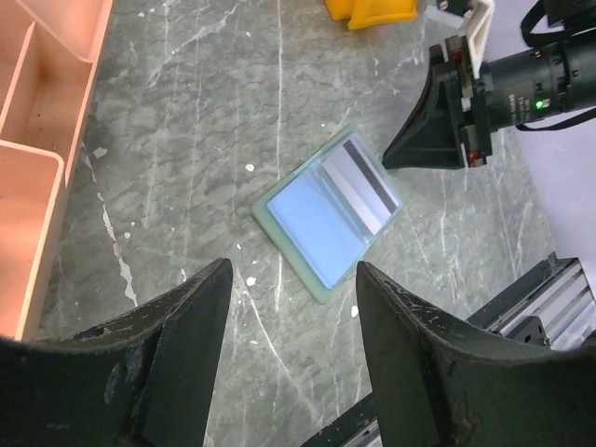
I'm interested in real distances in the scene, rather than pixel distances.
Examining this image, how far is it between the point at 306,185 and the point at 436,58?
0.153 metres

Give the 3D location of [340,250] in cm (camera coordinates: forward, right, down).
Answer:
(33.8, 4.0, 2.2)

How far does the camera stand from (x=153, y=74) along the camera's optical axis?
280 millimetres

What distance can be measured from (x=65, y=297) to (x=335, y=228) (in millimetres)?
218

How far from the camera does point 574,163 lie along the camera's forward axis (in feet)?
1.835

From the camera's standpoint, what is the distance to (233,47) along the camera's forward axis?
32.4 centimetres

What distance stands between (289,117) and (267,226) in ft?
0.357

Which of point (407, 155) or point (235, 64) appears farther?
point (407, 155)

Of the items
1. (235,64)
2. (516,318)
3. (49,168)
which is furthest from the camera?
(516,318)

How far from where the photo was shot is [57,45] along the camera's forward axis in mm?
201

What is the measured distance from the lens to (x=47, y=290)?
218 mm

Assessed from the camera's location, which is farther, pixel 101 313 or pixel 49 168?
pixel 101 313

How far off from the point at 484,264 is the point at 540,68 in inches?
9.97

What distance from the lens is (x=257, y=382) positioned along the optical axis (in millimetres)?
275

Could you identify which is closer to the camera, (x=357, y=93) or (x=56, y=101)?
(x=56, y=101)

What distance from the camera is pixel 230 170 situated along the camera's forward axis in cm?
29.8

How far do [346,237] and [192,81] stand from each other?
0.627ft

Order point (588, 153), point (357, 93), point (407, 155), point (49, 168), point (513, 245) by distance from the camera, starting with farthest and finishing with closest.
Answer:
point (588, 153) → point (513, 245) → point (357, 93) → point (407, 155) → point (49, 168)

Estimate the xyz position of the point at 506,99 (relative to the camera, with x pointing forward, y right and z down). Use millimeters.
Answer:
(290, 168, -102)

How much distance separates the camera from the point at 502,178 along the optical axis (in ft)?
1.717

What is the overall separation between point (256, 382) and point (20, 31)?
26.3 centimetres

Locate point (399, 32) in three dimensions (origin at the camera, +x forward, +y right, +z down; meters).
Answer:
(0.463, 0.132, -0.248)

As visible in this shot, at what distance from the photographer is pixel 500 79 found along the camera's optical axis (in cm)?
28.8
